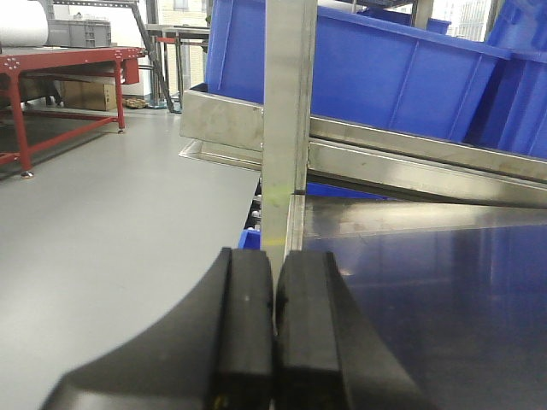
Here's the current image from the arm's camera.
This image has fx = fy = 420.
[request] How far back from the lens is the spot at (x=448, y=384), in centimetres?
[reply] Somewhere near 28.0 cm.
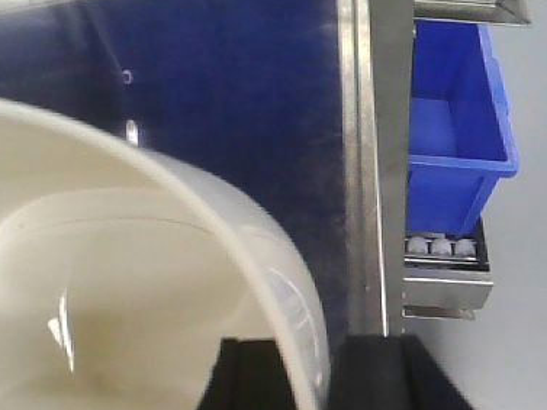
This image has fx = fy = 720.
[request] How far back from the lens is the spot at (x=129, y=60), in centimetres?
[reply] Somewhere near 48.6 cm.
